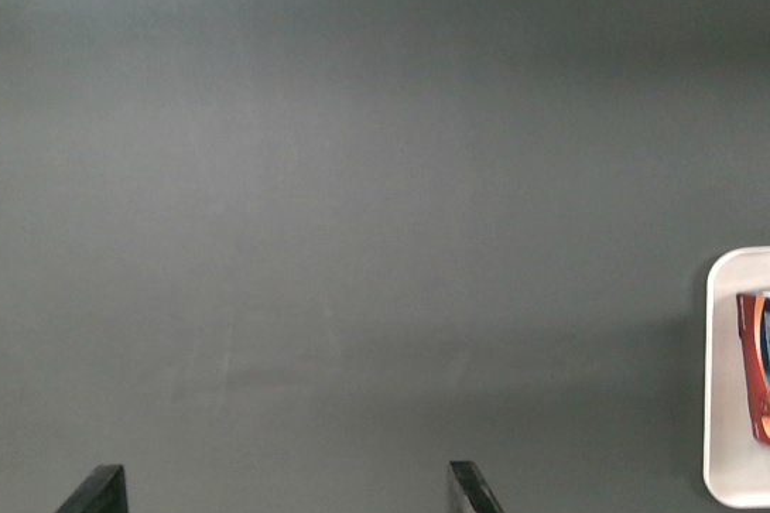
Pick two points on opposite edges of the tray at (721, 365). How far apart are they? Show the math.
Actual size: about 26.3 cm
Edges: (736, 250), (736, 508)
Apparent size = 508 - 250 = 258 px
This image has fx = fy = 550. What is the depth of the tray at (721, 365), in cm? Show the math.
Distance = focal length * actual size / apparent size = 550 * 26.3 / 258 = 56.1 cm
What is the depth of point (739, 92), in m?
0.510
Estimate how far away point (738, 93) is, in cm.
51.1
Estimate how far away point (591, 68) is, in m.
0.515
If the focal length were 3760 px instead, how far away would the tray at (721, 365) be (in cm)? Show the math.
Distance = focal length * actual size / apparent size = 3760 * 26.3 / 258 = 383.3 cm
